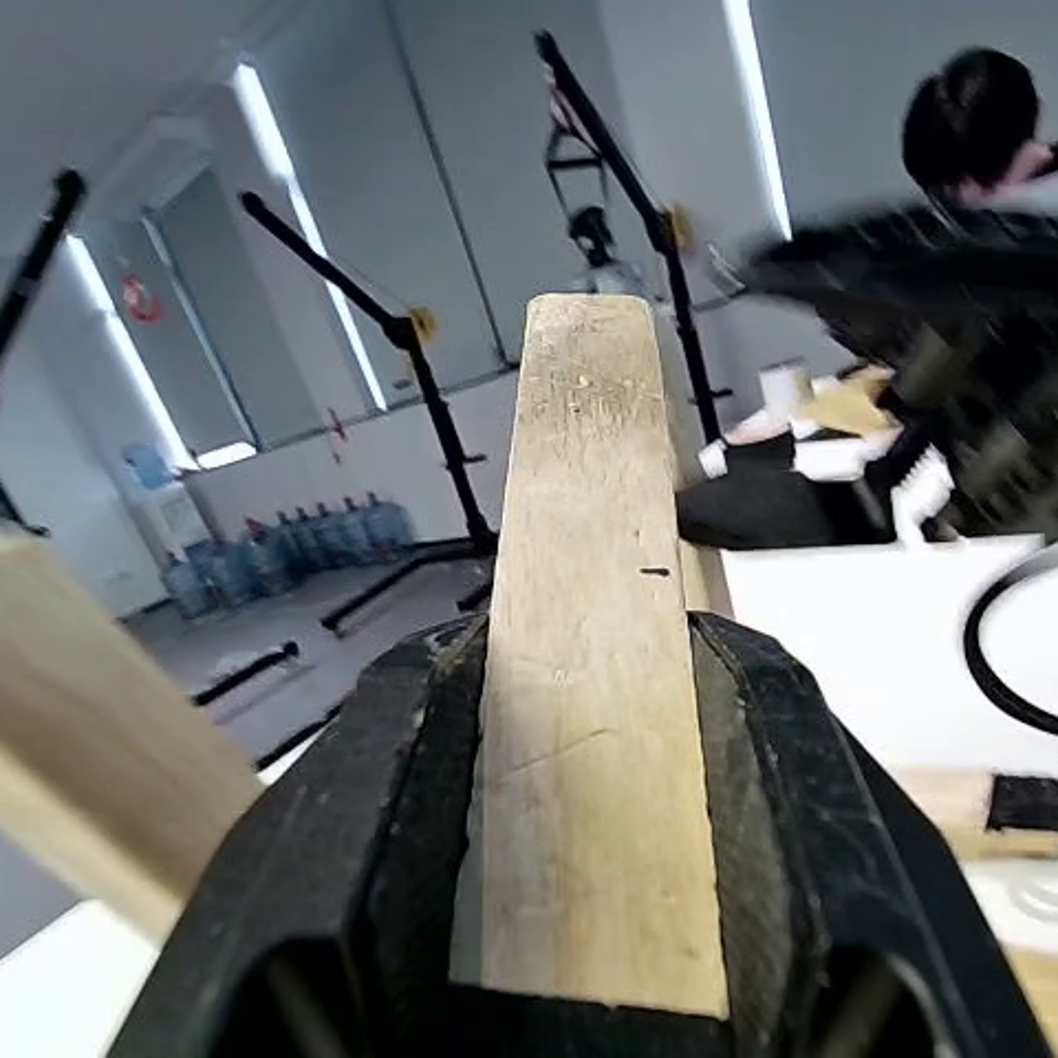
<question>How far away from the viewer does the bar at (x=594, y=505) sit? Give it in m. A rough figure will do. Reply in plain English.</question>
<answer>Seen from the camera, the bar at (x=594, y=505) lies at a depth of 0.11 m.</answer>
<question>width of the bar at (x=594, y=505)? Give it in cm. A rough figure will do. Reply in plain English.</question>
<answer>Edge to edge, the bar at (x=594, y=505) spans 3 cm.</answer>
